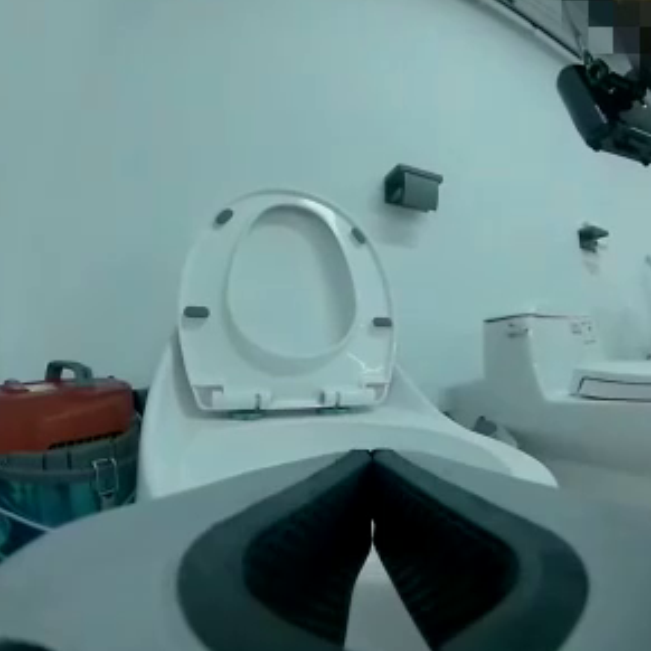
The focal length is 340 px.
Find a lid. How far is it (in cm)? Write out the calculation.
Pixel: (285, 298)
Edges: (179, 303), (389, 296)
Size in the image = sqrt((389 - 179)**2 + (303 - 296)**2) = 210 px
Real size ~ 36.0 cm
Distance from the camera = focal length * real size / size in the image = 340 * 36.0 / 210 = 58.3 cm
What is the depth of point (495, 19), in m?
1.672
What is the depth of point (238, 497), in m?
0.078
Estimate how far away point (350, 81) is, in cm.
113.7
